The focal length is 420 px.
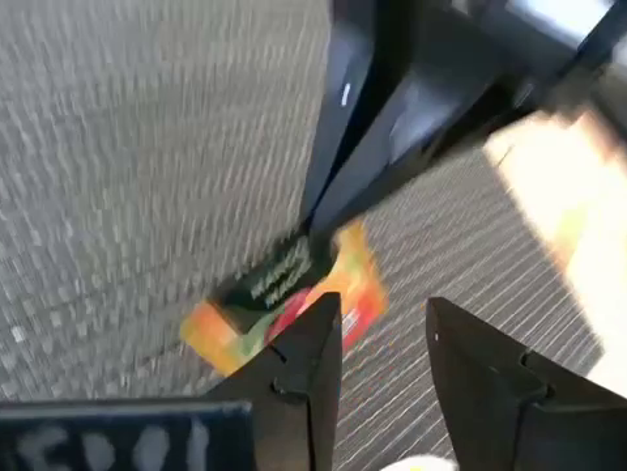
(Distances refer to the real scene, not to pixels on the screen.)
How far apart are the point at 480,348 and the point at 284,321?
67 millimetres

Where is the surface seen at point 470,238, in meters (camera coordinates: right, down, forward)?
(0.092, 0.002, 0.239)

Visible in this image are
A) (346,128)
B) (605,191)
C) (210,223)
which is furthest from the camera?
(605,191)

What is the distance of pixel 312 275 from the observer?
12.9 centimetres

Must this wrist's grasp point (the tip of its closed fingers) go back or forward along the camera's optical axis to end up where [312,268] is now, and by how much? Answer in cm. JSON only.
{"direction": "forward", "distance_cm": 2.0}

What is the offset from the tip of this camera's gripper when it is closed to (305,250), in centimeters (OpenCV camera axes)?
(-2.2, -1.6, 1.5)

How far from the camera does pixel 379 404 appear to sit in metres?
0.182

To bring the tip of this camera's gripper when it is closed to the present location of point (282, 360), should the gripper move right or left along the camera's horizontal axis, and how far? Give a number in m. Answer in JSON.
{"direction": "left", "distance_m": 0.025}

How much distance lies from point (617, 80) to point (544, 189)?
0.166 meters

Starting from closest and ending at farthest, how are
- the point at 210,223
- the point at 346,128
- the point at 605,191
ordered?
1. the point at 346,128
2. the point at 210,223
3. the point at 605,191

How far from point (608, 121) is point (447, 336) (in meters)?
0.379

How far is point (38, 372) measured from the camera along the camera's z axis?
14.1 cm

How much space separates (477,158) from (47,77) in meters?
0.230

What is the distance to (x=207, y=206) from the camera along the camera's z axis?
0.597ft

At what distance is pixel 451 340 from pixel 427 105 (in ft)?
0.166

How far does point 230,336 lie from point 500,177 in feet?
0.722

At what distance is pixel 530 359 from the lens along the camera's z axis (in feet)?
0.224

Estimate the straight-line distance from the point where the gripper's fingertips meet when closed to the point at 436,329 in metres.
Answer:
0.017

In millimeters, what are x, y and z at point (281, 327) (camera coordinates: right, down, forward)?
(-9, 28, 128)

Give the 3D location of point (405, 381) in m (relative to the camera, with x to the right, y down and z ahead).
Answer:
(0.043, 0.067, 0.191)

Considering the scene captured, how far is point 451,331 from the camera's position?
0.084m

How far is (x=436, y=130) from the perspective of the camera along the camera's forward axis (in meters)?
0.093

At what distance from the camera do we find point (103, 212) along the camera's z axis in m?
0.165

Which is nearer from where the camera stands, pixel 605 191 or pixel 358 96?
pixel 358 96

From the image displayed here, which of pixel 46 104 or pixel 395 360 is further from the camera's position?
pixel 395 360

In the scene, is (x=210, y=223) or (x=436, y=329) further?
(x=210, y=223)

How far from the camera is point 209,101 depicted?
0.655 ft
